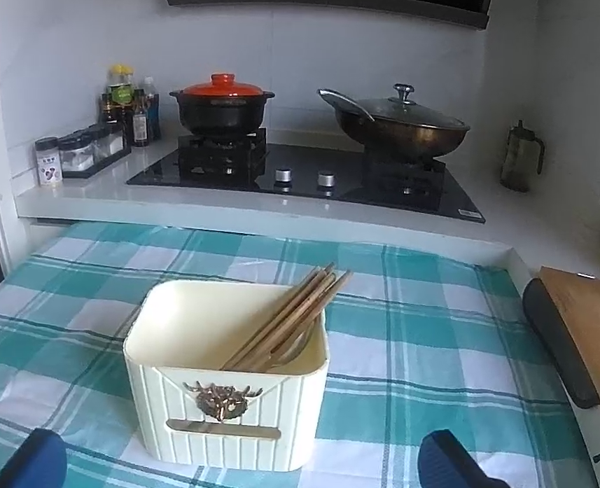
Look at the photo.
the red-lidded pot at 222,102 depth estimate (cm): 91
the wok at 400,127 camera range (cm): 84
depth of point 96,77 (cm): 107
farther item, the chopsticks at 288,316 vs point 164,137: point 164,137
the black roll at 556,345 camera range (cm): 49
